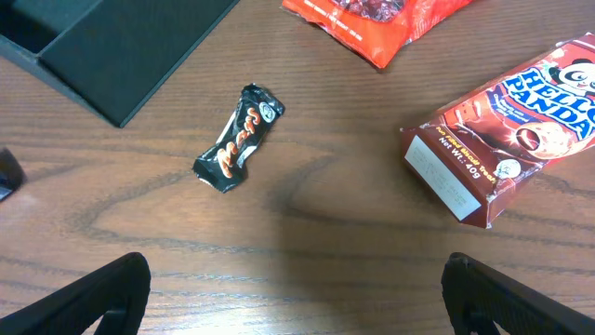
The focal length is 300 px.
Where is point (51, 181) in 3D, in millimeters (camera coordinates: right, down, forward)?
(-181, 12, 222)

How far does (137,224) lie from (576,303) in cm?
28.1

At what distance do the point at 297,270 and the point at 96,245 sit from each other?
13.8 centimetres

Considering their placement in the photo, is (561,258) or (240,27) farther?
(240,27)

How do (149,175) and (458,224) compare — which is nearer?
(458,224)

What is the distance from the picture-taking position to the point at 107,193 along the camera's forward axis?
21.7 centimetres

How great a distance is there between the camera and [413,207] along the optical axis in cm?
20.4

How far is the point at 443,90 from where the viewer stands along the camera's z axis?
0.776 feet

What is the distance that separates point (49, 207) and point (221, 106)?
0.143 m

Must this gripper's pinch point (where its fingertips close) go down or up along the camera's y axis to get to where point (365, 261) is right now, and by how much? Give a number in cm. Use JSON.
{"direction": "down", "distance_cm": 2.6}

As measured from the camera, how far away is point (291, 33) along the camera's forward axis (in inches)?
10.41

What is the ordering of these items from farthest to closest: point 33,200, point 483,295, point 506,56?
point 506,56 > point 33,200 > point 483,295

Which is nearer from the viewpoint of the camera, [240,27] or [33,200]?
[33,200]

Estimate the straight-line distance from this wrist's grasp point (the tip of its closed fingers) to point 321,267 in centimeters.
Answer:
10.3

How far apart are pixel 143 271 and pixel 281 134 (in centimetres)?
15.1

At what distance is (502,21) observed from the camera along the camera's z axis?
0.850 feet

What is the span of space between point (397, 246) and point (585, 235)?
0.120 meters

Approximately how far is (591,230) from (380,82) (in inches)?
6.72

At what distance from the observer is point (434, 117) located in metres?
0.186

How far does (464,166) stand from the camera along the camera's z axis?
0.167m

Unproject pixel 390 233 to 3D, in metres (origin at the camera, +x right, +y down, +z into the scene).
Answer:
(0.063, 0.044, 0.198)

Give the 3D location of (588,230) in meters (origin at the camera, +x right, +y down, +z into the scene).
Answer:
(0.189, 0.041, 0.193)

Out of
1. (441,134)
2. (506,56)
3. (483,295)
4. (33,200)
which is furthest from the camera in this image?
(506,56)

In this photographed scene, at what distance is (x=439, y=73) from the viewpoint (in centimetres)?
24.3

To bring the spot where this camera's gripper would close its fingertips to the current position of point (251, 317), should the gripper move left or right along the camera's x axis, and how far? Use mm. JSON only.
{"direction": "left", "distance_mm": 26}

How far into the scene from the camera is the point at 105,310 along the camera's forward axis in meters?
0.075

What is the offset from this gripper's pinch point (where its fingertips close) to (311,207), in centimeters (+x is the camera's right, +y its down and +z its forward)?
(1.2, -0.7, 11.2)
